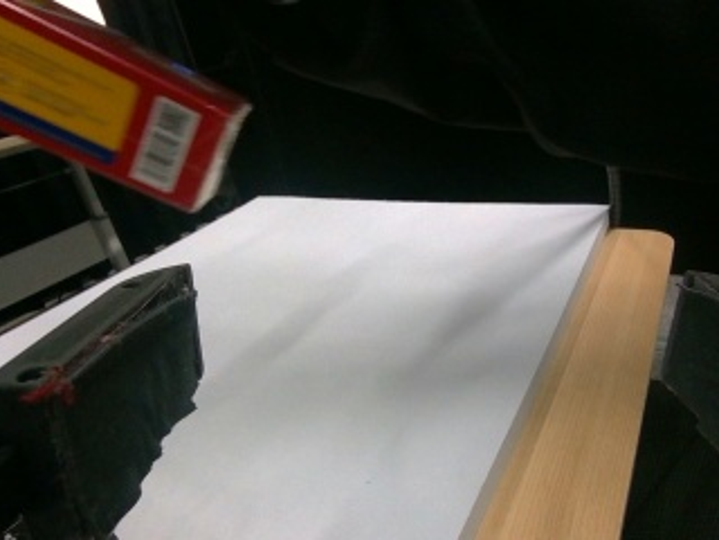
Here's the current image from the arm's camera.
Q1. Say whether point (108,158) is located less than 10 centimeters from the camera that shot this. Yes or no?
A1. no

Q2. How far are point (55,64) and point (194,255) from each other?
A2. 41.1 centimeters

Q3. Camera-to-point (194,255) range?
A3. 60.7 centimeters

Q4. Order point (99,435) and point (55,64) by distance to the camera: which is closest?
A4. point (99,435)

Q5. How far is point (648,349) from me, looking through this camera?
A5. 31.4 centimeters

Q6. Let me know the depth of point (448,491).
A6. 23.8 centimeters

